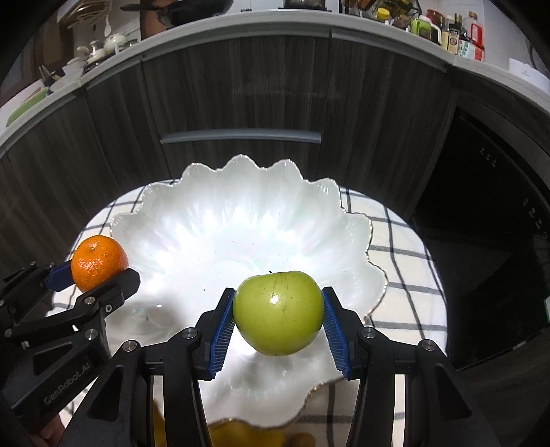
the depth at point x=422, y=289 in centimetres? About 21.2 centimetres.
the depth at point x=443, y=317 in centimetres? About 18.4 centimetres.
the depth at point x=131, y=311 in centimetres? About 17.5 centimetres.
the depth at point x=434, y=155 in centimetres? About 53.2 centimetres.
the depth at the green apple at x=278, y=311 in centimetres? About 8.9 centimetres.
the depth at point x=326, y=180 in centimetres? About 22.5 centimetres.
What distance is there between point x=443, y=317 and the green apple at x=278, y=311 in centimetres? I'd say 23.0 centimetres.
